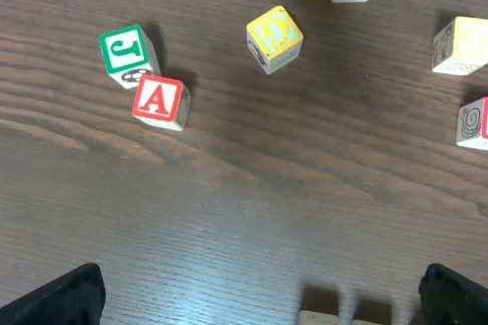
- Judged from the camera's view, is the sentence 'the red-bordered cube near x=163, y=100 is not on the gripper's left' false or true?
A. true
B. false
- B
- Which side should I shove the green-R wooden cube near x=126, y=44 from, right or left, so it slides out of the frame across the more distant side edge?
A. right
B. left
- B
